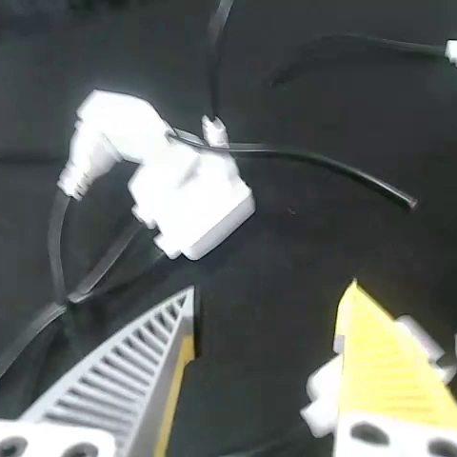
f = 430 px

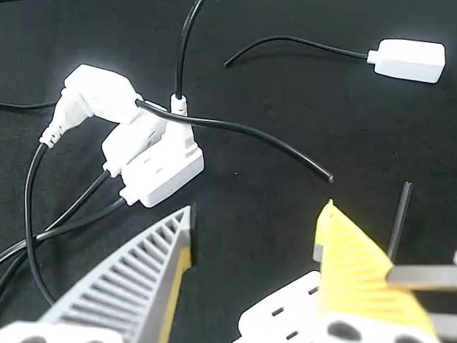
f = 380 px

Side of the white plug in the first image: left.
